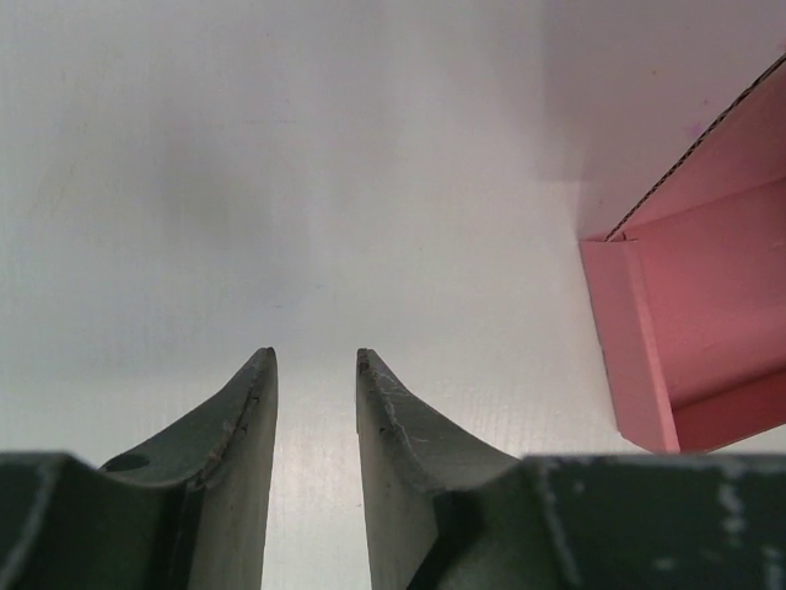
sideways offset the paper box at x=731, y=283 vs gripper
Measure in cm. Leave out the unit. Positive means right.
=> 16.0
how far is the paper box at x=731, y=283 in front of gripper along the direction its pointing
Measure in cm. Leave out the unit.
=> 5.1
